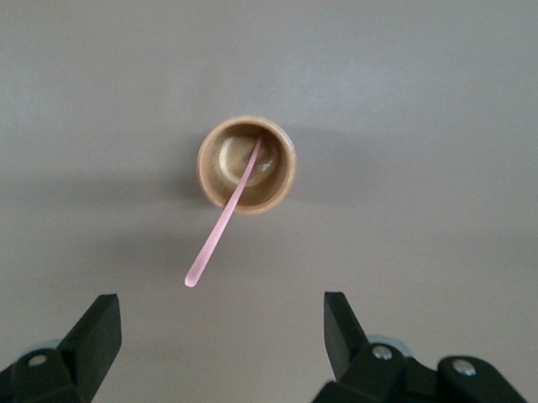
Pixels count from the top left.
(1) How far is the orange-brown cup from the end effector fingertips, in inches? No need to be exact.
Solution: 10
